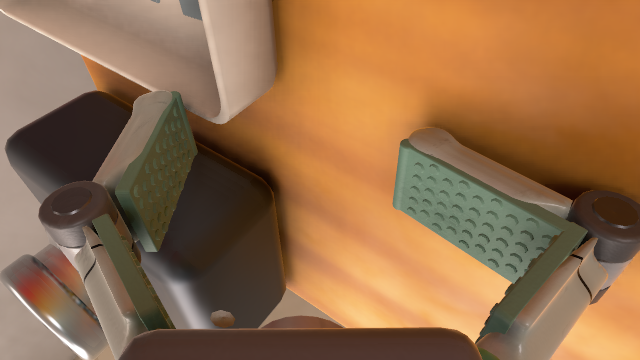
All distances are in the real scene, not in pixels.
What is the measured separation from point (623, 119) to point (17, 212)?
5.578 feet

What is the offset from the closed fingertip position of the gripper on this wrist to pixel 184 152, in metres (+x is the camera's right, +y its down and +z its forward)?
(-0.044, 0.008, 0.000)

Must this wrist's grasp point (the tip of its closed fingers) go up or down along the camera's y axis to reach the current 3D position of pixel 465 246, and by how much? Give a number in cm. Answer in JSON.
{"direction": "down", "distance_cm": 3.4}

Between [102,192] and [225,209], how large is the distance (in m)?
0.070

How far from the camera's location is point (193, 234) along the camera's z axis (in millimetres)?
159

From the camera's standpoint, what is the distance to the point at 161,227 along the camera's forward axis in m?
0.118

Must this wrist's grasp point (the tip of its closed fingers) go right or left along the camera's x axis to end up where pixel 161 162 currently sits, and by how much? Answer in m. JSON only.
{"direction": "left", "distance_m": 0.044}

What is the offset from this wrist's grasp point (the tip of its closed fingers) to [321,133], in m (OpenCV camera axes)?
(0.000, 0.001, 0.009)

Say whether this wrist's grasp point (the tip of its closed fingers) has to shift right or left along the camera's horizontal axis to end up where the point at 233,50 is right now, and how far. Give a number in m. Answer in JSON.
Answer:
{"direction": "left", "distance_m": 0.023}

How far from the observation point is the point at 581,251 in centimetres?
8.4

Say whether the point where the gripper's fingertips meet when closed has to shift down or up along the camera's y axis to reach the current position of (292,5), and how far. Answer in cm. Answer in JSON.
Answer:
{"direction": "up", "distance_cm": 3.1}

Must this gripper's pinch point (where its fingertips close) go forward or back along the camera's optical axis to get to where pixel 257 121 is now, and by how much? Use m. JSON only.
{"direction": "forward", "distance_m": 0.028}

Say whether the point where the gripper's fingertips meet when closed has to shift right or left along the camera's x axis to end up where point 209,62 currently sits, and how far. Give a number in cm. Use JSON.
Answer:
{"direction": "left", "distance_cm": 3.9}

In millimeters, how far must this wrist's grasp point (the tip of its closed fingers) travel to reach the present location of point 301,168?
33

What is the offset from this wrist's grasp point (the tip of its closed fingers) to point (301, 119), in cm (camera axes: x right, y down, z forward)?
(-0.7, -0.4, 1.1)

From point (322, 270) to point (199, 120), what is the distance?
9.3 centimetres

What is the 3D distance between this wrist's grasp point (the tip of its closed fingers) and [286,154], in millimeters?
33

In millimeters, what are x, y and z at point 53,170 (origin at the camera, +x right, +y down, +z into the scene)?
(-115, -4, 183)

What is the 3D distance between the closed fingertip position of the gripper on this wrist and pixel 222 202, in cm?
5.7

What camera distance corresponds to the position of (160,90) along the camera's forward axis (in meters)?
0.130
